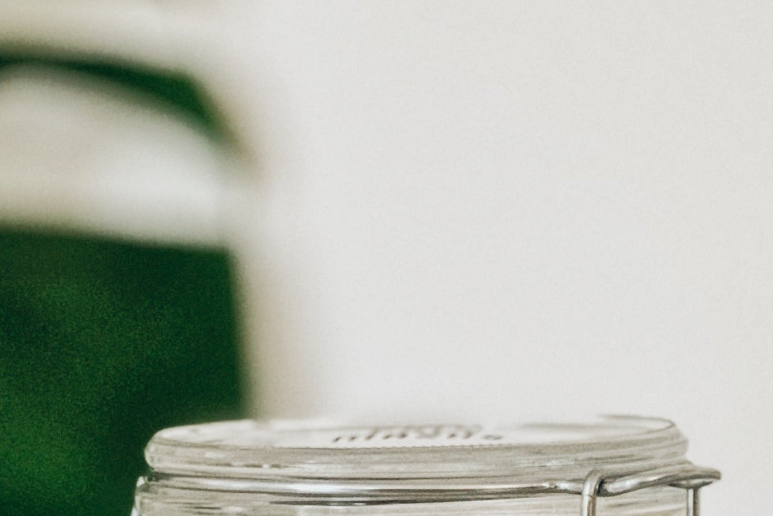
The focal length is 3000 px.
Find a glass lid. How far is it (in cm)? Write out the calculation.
Pixel: (413, 450)
Opposite edges: (145, 455), (685, 450)
Size in pixels = sqrt((685 - 145)^2 + (455 - 450)^2) = 540 px
True size ≈ 9.6 cm
Distance = focal length * true size / size in pixels = 3000 * 9.6 / 540 = 53.3 cm
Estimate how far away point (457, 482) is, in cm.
52.2
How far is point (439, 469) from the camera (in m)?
0.524
